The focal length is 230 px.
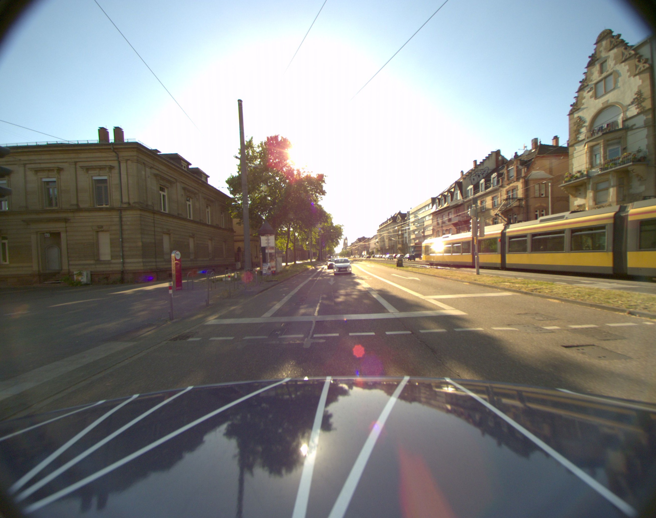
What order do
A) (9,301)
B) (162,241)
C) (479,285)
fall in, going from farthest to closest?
(162,241)
(9,301)
(479,285)

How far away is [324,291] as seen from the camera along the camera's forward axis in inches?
458

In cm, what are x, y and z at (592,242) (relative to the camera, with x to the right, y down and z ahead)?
(1499, -105, 1310)

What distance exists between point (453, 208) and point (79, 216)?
56.5m

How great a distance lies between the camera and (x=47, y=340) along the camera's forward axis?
17.1 ft

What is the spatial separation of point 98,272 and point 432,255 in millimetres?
31265

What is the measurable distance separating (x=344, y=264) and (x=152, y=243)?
50.7ft

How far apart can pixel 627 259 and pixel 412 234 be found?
68.6 m

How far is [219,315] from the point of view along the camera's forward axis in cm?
732

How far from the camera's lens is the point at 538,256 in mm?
13664

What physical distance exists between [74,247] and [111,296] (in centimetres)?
931

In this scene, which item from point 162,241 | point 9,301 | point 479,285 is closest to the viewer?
point 479,285

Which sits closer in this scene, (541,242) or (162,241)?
(541,242)

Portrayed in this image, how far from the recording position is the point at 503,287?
30.0 feet

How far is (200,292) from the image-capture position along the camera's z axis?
1177 cm

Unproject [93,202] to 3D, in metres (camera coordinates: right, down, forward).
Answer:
(-16.88, -4.24, 16.50)

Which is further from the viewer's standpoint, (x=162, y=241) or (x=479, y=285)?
(x=162, y=241)

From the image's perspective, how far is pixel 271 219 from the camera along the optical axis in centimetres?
3012

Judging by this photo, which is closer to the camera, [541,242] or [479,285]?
[479,285]

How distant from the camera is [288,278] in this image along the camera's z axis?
19106 mm

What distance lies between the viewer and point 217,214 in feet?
90.4

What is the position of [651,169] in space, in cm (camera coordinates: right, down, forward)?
(2639, -755, 1885)

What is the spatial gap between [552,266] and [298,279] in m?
16.0
